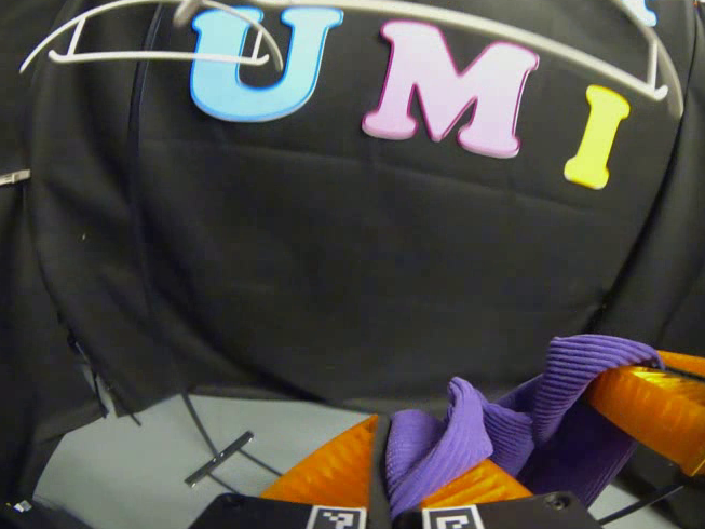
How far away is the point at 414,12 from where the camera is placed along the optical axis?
50.7cm

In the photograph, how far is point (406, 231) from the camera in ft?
2.44

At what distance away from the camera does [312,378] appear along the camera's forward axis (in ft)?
3.28

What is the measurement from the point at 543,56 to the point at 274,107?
592 millimetres

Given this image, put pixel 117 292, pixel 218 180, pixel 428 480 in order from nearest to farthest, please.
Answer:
1. pixel 428 480
2. pixel 218 180
3. pixel 117 292

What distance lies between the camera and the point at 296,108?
0.62m

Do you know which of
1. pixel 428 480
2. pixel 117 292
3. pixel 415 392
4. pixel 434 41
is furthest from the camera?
pixel 415 392

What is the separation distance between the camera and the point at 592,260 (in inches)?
31.87

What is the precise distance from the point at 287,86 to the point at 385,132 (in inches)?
9.04

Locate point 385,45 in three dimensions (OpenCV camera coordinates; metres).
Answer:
(0.052, -0.489, 0.552)

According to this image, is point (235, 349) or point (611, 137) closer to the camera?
point (611, 137)

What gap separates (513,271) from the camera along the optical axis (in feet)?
2.65

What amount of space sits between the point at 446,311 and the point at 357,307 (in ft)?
0.76

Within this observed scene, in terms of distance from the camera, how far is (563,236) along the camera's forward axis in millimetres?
765

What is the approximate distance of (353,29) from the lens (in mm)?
534

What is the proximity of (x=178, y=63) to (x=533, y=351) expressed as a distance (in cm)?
132.7

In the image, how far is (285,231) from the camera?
741 millimetres

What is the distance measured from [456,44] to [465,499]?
0.77m

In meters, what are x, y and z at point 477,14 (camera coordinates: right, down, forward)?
(0.242, -0.593, 0.502)

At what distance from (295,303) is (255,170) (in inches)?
14.77

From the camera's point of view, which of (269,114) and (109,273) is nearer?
(269,114)

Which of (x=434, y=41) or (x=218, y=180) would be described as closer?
(x=434, y=41)

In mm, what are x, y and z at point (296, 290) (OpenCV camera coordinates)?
(-136, 73, 822)
